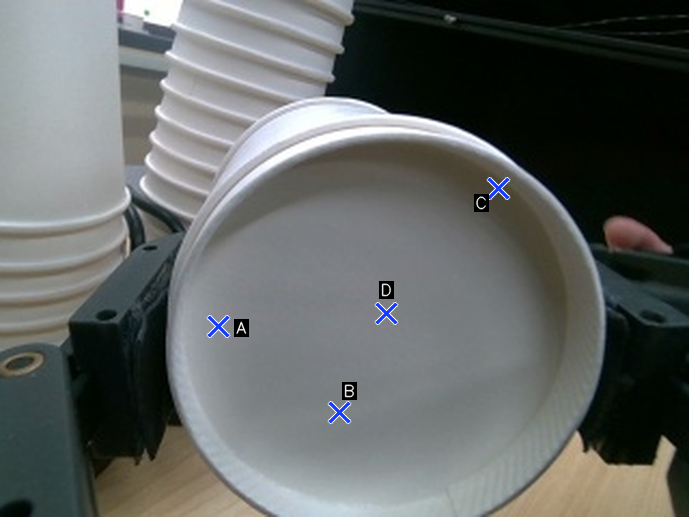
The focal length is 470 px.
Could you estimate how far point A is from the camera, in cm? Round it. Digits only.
8
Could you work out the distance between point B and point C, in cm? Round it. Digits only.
5
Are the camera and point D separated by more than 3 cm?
yep
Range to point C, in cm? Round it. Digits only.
8
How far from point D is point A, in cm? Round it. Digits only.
3
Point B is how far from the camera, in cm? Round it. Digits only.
8
